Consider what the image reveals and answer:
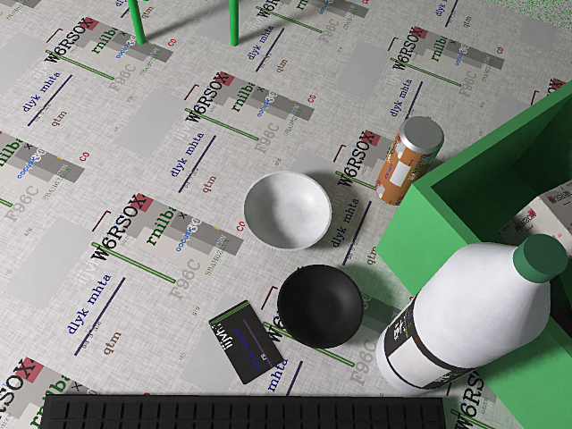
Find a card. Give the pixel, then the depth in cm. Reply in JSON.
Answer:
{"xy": [246, 341], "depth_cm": 62.4}

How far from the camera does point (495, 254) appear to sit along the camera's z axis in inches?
15.50

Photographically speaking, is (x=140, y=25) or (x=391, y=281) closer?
(x=391, y=281)

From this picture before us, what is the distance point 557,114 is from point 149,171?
52.4 centimetres

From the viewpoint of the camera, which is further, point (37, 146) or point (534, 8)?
point (534, 8)

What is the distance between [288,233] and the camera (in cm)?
68.8

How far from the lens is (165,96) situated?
77.8cm

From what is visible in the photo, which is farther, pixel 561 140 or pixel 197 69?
pixel 197 69

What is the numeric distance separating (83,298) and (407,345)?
378 millimetres

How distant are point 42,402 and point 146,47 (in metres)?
0.520

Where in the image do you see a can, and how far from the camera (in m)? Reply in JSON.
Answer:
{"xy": [408, 157], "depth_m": 0.622}

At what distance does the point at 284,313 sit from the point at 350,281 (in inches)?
3.46

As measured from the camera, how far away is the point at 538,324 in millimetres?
401

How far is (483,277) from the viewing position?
0.391 meters

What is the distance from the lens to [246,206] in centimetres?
67.9

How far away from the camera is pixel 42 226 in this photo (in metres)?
0.672

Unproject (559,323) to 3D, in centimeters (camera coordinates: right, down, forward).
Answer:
(31.7, 12.7, 61.7)

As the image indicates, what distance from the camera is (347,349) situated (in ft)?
2.067

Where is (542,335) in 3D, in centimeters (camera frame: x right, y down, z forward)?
(23.5, 11.1, 48.8)
